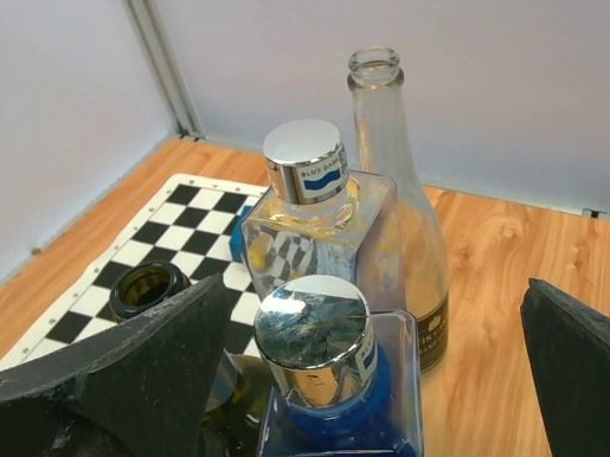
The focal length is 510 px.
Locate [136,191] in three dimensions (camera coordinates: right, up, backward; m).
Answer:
(-0.230, 0.052, -0.753)

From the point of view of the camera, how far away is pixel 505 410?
1.380 ft

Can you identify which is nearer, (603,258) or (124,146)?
(603,258)

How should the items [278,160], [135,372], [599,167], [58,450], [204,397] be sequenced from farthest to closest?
[599,167] > [278,160] > [204,397] > [135,372] > [58,450]

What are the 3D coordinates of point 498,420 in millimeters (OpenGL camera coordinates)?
(164, -164, -415)

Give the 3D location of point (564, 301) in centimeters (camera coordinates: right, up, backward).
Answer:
(6.2, -1.8, -11.5)

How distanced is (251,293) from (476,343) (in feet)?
0.807

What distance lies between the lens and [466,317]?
0.495 meters

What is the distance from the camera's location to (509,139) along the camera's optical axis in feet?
2.053

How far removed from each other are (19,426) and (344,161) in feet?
0.541

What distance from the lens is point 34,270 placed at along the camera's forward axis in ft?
2.195

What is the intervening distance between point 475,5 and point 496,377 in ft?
1.292

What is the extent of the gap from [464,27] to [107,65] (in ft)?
1.622

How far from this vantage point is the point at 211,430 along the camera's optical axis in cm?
23.6

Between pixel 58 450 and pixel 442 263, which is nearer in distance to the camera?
pixel 58 450

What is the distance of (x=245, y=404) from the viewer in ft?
0.775

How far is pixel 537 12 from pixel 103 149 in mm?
607

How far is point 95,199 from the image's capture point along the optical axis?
0.783m

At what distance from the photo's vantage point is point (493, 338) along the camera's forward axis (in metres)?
0.472

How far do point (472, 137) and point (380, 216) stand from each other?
470mm

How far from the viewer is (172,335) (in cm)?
11.3

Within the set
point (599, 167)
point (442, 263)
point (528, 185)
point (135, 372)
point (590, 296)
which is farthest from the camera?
point (528, 185)

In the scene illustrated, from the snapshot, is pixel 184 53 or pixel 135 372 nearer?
pixel 135 372
